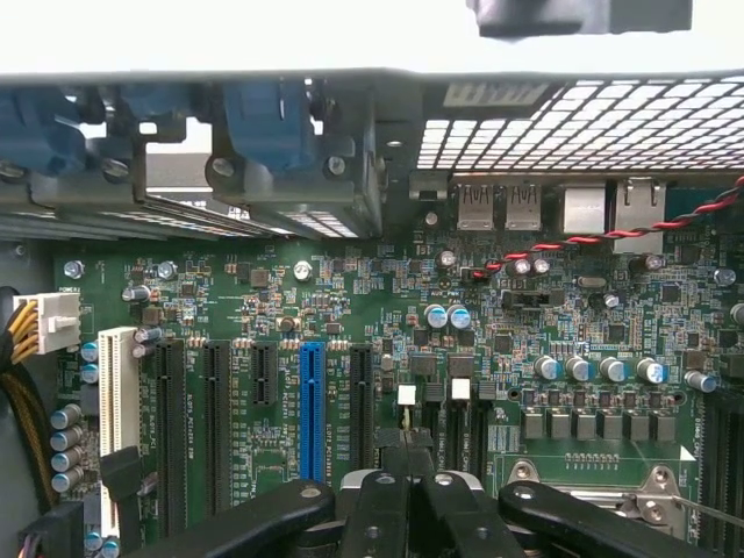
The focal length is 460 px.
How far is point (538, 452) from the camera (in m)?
0.190
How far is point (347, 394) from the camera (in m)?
0.194
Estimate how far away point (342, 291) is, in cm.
19.2
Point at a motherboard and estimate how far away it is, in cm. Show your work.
Location: (280, 351)
Opposite edges: (60, 393), (735, 351)
Size in the image = √((735 - 60)² + (393 - 351)²) = 676 px
Real size ≈ 28.7 cm
Distance from the camera = focal length × real size / size in the image = 460 × 28.7 / 676 = 19.5 cm
